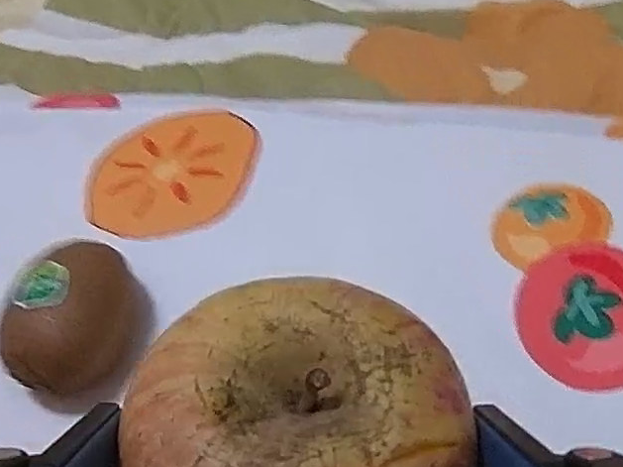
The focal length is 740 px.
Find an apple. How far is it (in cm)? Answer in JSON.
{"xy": [296, 459], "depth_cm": 10.8}
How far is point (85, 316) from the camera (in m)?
0.25
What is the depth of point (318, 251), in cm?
29.1
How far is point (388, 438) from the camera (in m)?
0.11
